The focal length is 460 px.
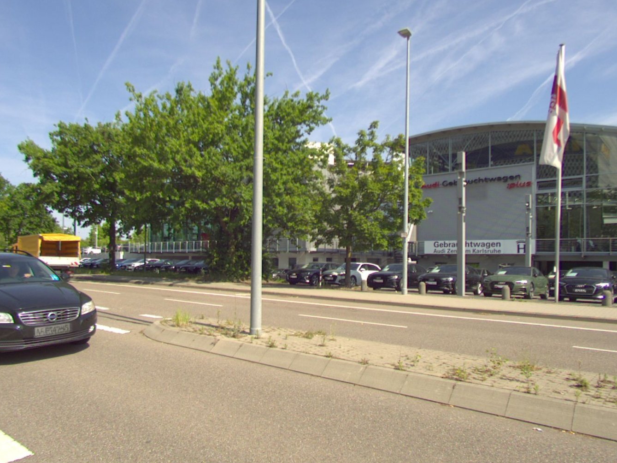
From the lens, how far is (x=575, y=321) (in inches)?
481

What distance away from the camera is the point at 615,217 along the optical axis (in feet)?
201

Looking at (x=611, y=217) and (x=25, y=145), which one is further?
(x=611, y=217)

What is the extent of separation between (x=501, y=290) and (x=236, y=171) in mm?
13335

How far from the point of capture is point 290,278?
25.9 m

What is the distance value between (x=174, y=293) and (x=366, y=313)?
32.8ft

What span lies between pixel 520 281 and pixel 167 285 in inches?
663

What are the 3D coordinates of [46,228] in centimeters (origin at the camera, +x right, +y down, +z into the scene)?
(-2856, -34, 4845)

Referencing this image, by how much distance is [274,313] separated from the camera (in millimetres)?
11947

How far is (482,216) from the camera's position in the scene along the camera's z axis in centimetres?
3607

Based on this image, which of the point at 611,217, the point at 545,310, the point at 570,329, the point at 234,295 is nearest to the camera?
the point at 570,329

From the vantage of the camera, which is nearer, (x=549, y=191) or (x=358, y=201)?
(x=358, y=201)

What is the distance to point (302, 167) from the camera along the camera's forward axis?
26938 millimetres

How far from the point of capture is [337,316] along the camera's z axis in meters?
11.7

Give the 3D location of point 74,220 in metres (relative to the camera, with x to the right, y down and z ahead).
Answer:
(-19.00, -0.89, 36.29)

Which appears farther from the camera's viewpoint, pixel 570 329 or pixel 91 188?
pixel 91 188

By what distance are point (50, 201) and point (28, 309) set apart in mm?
26989

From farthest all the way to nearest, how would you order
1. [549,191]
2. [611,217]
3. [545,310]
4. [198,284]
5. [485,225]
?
[611,217], [485,225], [549,191], [198,284], [545,310]

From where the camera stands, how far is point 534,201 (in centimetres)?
3382

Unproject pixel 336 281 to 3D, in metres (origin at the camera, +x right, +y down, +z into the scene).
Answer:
(1.42, 2.50, 23.76)

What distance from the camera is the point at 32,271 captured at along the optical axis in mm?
7904

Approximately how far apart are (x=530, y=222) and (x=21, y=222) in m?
45.9

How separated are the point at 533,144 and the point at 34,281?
3448 cm
